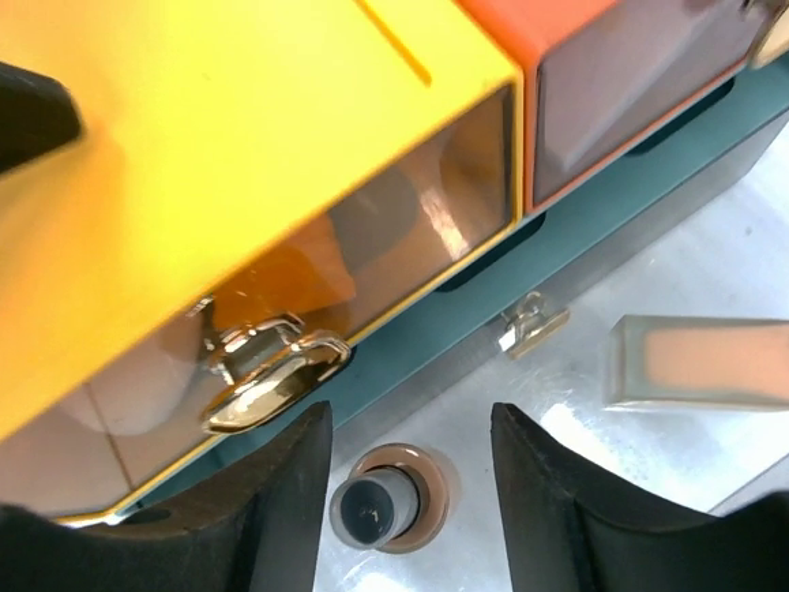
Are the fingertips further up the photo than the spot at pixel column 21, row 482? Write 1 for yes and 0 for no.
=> 1
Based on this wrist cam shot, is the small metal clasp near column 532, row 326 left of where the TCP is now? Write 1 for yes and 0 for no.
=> 0
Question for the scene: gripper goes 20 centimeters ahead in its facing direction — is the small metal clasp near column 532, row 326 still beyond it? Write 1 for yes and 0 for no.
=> 0
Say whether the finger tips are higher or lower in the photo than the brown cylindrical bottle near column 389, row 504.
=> higher
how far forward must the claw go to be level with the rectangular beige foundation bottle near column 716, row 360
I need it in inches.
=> 1.5 inches
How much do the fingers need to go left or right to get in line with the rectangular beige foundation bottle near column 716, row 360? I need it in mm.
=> 111 millimeters to the right
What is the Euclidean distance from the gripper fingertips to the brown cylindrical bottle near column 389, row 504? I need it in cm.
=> 2.5 centimeters
